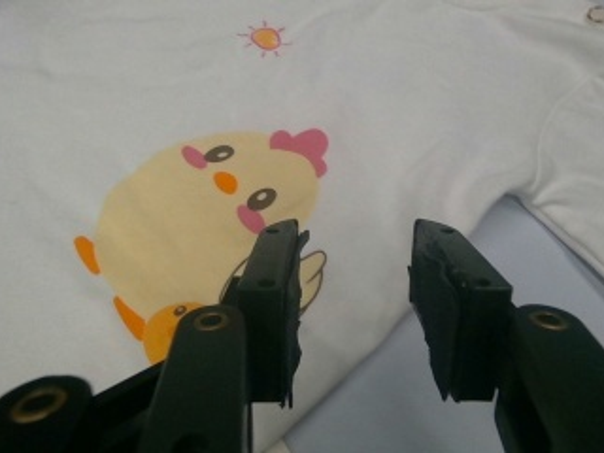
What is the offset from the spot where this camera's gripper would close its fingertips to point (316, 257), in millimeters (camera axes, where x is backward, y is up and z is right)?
(-45, -5, -9)

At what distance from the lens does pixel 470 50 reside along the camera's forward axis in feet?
0.696

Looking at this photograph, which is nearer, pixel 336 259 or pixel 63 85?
pixel 336 259

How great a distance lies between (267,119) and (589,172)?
0.148 metres

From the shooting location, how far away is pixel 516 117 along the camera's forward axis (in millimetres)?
190

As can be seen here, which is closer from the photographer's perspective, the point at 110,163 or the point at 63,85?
the point at 110,163

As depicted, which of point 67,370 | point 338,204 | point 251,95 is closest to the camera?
point 67,370

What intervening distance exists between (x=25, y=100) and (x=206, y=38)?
0.295ft

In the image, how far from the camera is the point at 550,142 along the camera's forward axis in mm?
184

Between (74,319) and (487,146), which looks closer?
(74,319)

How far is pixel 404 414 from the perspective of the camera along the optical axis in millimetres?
131

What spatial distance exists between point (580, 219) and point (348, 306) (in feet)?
0.347

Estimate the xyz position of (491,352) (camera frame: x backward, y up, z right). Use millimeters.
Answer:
(-72, -22, 34)

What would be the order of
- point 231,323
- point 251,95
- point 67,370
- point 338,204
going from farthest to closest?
point 251,95, point 338,204, point 67,370, point 231,323

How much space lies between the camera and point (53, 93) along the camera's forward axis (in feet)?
0.642

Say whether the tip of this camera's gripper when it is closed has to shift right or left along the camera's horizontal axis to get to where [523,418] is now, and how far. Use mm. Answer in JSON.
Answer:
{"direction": "right", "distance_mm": 19}

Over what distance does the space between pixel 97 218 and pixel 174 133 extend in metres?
0.050

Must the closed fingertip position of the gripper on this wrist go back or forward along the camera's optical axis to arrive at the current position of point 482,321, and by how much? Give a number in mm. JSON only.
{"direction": "back", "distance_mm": 41}

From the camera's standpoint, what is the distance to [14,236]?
0.160 meters

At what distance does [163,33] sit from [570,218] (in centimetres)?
21.5

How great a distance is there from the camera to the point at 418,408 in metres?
0.132

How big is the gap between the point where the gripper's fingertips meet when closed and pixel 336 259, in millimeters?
45

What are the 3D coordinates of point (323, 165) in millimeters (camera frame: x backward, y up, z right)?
(-178, 27, 10)

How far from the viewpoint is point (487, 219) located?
167 millimetres

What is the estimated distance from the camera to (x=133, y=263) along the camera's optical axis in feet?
0.507

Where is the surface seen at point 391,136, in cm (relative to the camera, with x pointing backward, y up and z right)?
(-18.5, 4.1, 4.1)

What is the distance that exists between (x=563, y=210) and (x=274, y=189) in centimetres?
12.2
